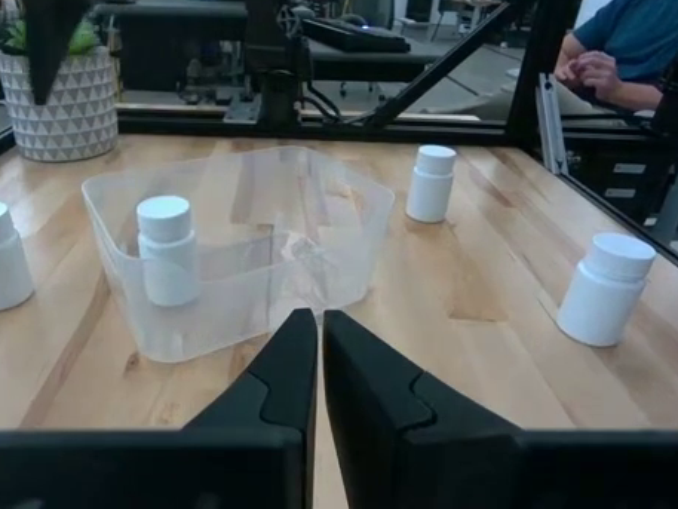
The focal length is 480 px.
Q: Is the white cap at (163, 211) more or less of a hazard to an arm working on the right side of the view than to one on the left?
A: Less.
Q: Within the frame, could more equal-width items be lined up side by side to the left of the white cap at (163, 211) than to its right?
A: No.
